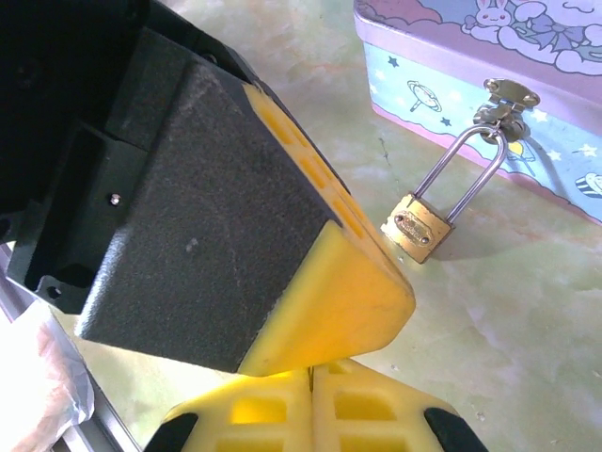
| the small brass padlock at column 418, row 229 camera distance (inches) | 7 |
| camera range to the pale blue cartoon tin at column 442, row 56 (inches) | 6 |
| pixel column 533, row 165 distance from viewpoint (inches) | 7 |
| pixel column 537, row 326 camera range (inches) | 7 |
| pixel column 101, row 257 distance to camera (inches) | 3 |
